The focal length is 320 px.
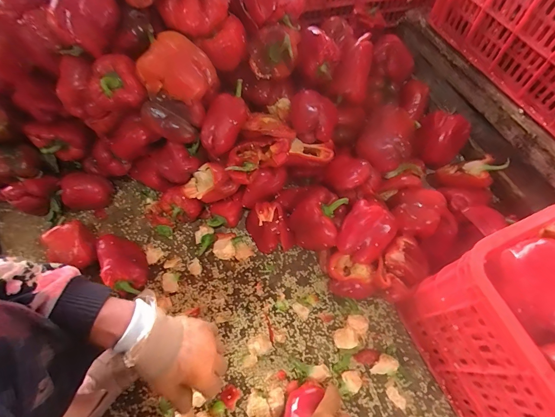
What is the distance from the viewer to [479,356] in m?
0.428

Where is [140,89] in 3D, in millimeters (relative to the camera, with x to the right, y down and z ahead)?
(-249, -216, 576)

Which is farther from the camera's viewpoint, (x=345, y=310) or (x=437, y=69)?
(x=437, y=69)

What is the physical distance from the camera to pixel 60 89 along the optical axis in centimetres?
57.8

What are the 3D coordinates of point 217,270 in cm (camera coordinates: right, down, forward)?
(-12.5, 13.0, 66.5)

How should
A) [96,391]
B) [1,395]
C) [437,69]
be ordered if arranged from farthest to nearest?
[437,69] → [96,391] → [1,395]

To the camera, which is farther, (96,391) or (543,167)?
(543,167)

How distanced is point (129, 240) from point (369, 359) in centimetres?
54.2

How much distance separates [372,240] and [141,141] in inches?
19.21

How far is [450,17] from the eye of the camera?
2.347ft

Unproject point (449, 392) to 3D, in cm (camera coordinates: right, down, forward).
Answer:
(29.4, 31.5, 54.5)

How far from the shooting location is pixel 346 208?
61.6cm

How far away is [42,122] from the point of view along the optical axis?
644mm

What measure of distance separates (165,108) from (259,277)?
37.2 cm

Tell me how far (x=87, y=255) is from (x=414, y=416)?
676 millimetres

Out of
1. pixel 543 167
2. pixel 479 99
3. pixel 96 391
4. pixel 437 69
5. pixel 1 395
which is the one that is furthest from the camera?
pixel 437 69

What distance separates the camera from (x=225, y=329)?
0.613 m

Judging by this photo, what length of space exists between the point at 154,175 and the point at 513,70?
0.758 m

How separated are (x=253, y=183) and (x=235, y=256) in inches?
6.35

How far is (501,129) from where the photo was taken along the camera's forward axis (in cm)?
66.5

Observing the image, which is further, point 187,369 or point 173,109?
point 173,109

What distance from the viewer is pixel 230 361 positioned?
0.588 meters

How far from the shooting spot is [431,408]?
21.54 inches
